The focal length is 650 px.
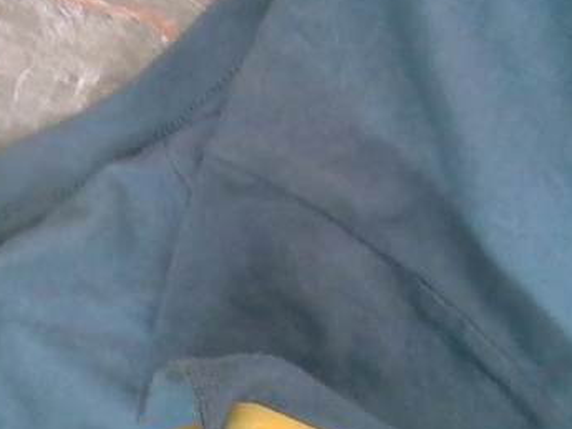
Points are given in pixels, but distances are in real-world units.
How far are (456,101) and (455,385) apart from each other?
0.081 meters

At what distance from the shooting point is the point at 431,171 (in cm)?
18.5

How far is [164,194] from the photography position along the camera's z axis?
0.176 m

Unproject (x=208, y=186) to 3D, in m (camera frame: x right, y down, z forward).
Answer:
(-0.022, -0.008, 0.178)

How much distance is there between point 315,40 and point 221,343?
0.087m

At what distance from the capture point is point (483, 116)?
183 millimetres

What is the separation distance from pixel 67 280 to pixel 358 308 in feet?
0.269

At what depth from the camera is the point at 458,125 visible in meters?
0.182

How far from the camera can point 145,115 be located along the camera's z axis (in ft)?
0.573

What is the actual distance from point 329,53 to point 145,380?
0.336ft

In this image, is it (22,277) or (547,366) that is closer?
(22,277)

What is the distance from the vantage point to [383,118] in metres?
0.181

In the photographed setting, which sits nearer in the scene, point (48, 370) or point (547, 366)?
point (48, 370)

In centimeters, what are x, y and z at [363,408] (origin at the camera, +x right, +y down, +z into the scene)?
(2.2, 5.6, 19.4)

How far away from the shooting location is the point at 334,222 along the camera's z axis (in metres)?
0.186

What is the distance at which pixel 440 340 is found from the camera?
0.194 metres

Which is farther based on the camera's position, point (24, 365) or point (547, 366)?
point (547, 366)

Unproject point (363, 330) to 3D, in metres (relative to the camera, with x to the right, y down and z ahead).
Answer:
(0.022, 0.033, 0.190)

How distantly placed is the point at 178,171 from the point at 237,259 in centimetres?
3.0

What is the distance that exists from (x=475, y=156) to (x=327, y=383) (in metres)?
0.076

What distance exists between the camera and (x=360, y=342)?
0.626ft
